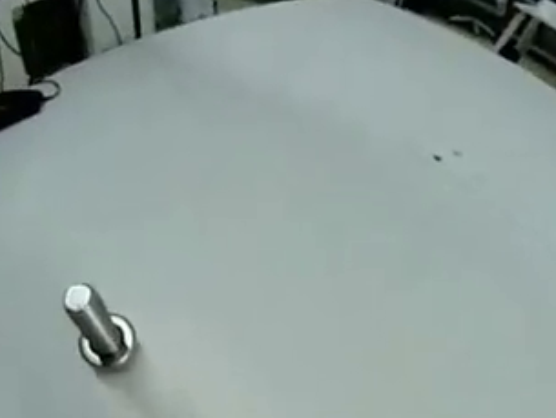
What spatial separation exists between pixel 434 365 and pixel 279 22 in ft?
2.062

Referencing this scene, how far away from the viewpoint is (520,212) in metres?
0.352

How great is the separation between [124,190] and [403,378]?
26.3 cm

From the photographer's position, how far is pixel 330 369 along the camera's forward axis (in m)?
0.219

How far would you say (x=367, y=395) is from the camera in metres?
0.209

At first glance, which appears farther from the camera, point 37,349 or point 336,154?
point 336,154

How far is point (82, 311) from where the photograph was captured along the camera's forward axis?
6.43 inches

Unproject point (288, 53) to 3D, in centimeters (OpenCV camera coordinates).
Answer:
(1.8, -23.4, 54.6)

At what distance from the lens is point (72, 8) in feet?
2.123

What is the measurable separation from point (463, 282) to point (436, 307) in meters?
0.040

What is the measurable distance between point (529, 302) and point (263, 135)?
29.3 cm

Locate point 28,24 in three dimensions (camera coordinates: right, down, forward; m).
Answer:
(-1.258, -1.040, 1.543)

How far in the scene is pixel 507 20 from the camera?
11.631ft

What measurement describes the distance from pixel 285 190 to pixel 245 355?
151mm

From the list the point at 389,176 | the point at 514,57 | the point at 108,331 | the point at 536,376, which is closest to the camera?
the point at 108,331

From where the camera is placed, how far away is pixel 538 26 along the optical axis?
125.77 inches

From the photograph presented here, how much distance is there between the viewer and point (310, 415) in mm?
198

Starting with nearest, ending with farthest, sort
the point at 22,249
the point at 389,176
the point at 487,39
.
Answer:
the point at 22,249 < the point at 389,176 < the point at 487,39

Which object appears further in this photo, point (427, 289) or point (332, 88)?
point (332, 88)

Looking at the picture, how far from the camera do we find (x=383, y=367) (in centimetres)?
22.3

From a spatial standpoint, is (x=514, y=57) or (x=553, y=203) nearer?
(x=553, y=203)

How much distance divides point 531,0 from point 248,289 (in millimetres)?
5071

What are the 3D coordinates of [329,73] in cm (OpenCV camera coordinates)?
(7.1, -18.8, 50.8)
